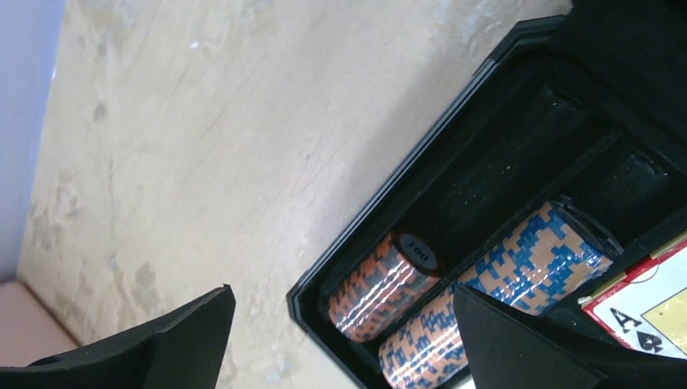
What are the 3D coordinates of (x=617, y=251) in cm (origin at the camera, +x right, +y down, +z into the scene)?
(12.6, 2.6, 17.3)

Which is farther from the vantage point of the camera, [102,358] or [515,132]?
[515,132]

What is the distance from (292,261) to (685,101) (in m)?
0.25

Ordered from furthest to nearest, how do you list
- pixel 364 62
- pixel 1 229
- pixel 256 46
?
pixel 1 229 > pixel 256 46 > pixel 364 62

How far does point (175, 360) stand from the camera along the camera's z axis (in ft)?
0.31

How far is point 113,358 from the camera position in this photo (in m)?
0.07

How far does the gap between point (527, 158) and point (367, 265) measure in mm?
104

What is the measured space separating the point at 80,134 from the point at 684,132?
450 mm

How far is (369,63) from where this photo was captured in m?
0.23

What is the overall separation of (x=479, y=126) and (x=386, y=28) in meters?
0.09

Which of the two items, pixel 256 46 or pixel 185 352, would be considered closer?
pixel 185 352

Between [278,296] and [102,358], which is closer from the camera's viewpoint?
[102,358]

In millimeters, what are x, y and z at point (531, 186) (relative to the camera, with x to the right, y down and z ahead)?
(97, -4, 196)

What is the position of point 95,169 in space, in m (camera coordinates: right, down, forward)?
(-0.244, -0.025, 0.381)

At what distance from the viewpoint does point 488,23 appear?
0.656 ft

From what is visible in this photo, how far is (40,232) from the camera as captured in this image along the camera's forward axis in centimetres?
46.1

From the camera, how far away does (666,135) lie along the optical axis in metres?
0.14

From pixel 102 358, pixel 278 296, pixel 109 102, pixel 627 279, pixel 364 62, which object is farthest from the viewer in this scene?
pixel 109 102

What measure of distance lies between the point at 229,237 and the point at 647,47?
0.29m

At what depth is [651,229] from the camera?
6.68 inches

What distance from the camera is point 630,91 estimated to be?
0.451 feet

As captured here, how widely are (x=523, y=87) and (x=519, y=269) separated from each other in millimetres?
84

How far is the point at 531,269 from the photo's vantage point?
17.6cm
